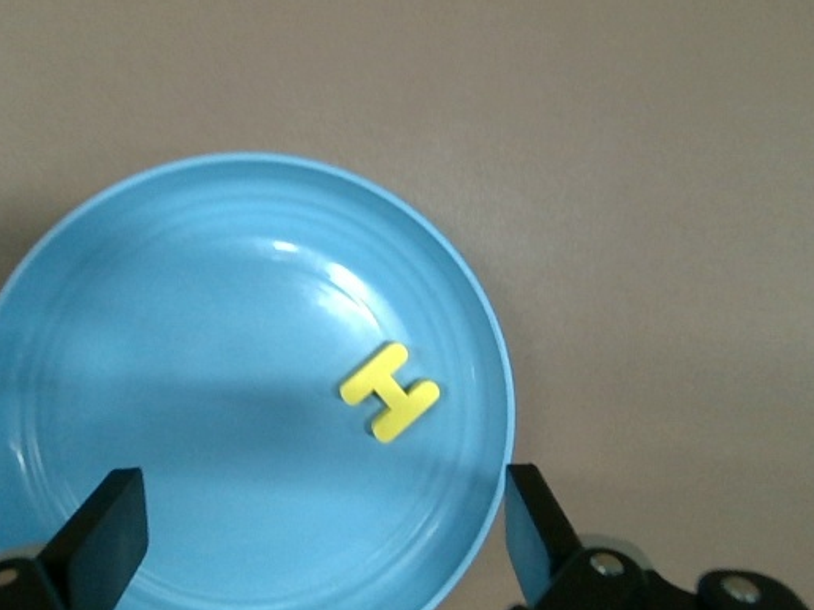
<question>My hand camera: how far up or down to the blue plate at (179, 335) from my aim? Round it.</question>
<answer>up 2 cm</answer>
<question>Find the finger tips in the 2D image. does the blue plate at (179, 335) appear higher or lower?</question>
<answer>higher</answer>
